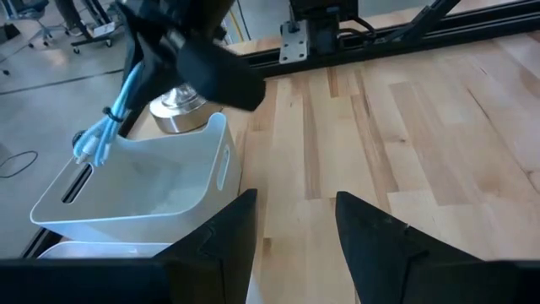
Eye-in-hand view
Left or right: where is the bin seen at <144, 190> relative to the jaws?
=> left
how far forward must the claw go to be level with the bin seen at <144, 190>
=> roughly 23.7cm
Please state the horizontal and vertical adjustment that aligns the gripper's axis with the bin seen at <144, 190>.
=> 18.6cm to the left, 11.8cm down
